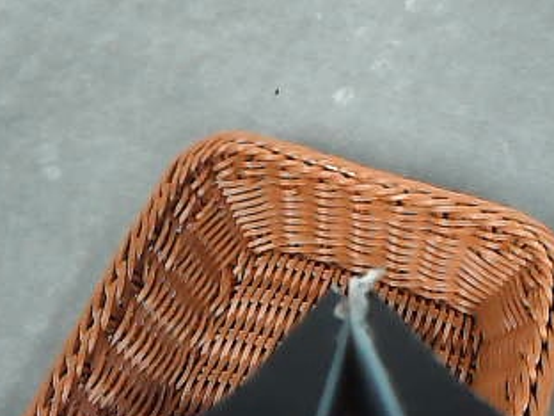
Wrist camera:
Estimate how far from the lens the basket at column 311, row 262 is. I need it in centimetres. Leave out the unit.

41.8

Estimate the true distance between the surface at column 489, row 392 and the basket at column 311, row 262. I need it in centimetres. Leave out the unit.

11.3

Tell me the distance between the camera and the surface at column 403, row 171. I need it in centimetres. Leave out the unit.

44.6

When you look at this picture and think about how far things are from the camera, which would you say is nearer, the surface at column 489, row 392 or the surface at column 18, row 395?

surface at column 489, row 392

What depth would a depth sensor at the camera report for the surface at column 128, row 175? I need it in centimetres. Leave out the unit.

46.5

